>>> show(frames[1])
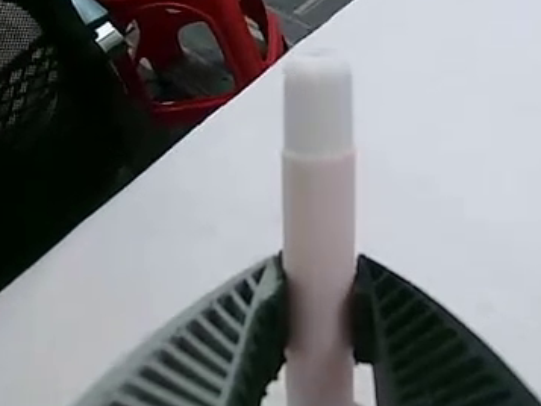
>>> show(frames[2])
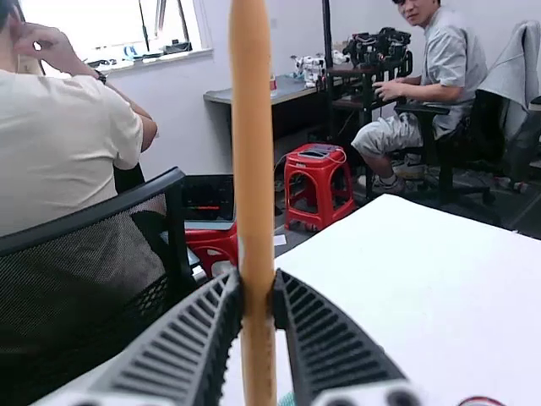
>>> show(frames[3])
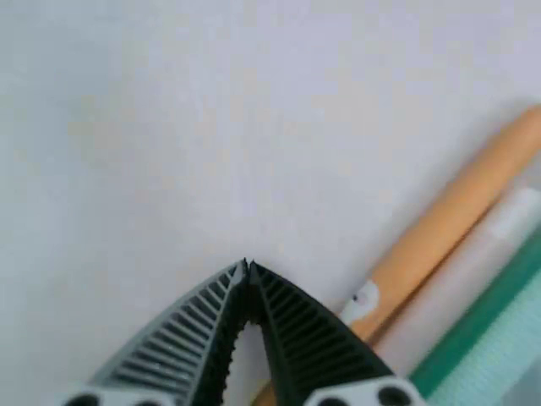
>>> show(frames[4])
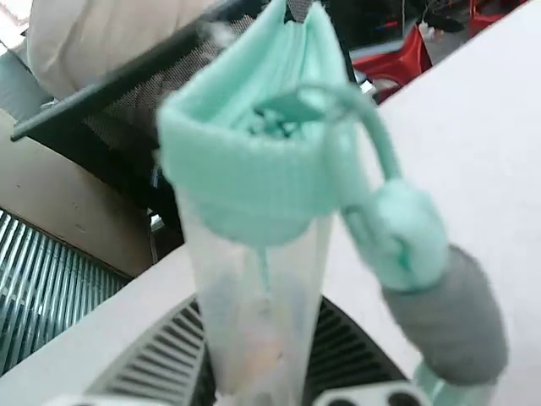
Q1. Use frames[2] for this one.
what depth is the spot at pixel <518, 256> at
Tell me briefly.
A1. The spot at pixel <518, 256> sits about 610 millimeters away.

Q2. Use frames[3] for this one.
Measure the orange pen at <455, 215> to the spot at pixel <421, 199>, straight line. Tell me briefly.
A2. About 12 millimeters.

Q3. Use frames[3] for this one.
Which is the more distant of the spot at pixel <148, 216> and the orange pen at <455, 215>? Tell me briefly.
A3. The spot at pixel <148, 216> is further away.

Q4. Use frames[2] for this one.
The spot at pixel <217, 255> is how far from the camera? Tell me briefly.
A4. 1643 millimeters or so.

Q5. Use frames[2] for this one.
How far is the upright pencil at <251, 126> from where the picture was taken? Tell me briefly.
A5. 108 millimeters from the camera.

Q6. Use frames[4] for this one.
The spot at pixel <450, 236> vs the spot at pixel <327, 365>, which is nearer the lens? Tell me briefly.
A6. The spot at pixel <327, 365>, it seems.

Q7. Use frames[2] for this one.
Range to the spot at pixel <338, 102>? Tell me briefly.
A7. Around 2621 millimeters.

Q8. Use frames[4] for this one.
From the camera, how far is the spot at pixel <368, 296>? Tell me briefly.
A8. That's 307 millimeters.

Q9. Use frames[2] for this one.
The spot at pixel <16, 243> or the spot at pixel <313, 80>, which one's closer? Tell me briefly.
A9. The closer one is the spot at pixel <16, 243>.

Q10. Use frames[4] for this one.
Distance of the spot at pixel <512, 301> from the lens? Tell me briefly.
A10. 246 millimeters from the camera.

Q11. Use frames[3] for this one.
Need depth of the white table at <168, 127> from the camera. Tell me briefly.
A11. The white table at <168, 127> sits about 150 millimeters away.

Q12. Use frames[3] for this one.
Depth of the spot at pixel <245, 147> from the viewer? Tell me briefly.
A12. Looks like 143 millimeters.

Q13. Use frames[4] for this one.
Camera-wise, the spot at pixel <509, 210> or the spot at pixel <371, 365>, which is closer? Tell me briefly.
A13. The nearer one is the spot at pixel <371, 365>.

